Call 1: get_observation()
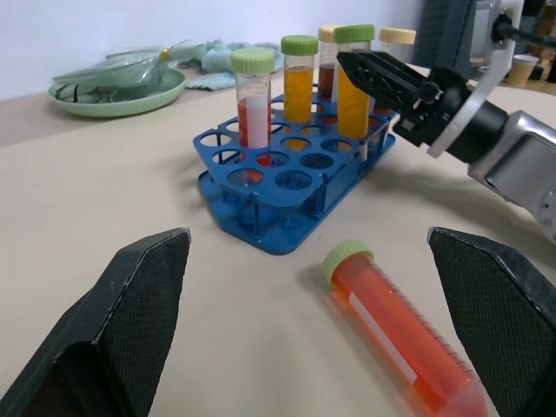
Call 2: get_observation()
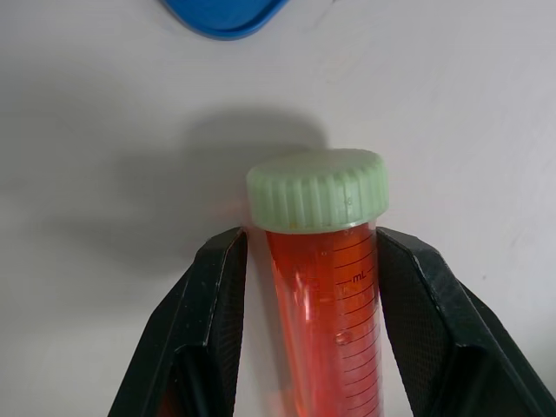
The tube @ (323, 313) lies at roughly 94 mm from the camera.
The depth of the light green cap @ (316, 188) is 80 mm.
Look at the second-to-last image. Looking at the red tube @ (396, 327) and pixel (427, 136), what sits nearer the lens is the red tube @ (396, 327).
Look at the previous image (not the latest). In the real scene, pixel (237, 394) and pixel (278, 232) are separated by 124 mm, point to point.
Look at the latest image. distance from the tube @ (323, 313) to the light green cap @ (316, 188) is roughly 36 mm
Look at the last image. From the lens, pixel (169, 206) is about 97 mm away.
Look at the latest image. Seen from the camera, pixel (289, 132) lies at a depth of 99 mm.
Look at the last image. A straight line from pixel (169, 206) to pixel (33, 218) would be 37 mm long.
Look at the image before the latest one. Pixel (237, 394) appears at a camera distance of 168 mm.
